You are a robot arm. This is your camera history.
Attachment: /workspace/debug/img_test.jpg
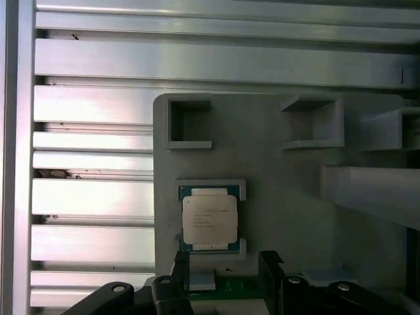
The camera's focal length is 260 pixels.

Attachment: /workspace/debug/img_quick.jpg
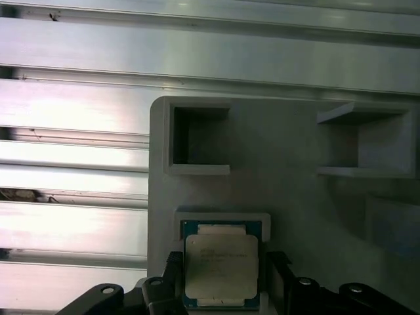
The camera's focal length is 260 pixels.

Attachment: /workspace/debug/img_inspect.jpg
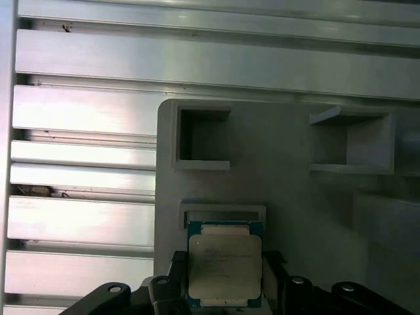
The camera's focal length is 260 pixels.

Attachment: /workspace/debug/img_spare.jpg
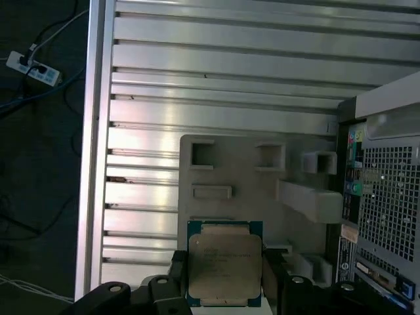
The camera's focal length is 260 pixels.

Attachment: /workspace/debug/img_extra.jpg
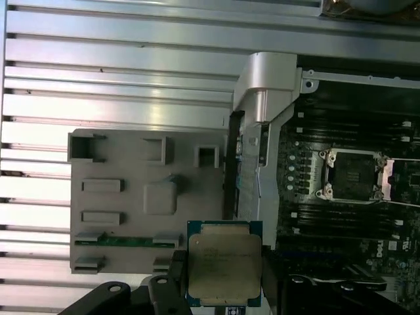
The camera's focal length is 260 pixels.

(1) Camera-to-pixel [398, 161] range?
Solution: 36.8 centimetres
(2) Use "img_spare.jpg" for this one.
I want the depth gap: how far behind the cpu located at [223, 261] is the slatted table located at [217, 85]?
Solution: 22.7 centimetres
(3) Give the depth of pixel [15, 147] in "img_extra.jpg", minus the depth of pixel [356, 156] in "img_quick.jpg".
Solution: 21.1 centimetres
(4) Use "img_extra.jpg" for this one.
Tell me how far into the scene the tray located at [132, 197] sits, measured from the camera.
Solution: 37.3 centimetres
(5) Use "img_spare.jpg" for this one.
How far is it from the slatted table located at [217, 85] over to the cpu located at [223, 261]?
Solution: 28.2 centimetres
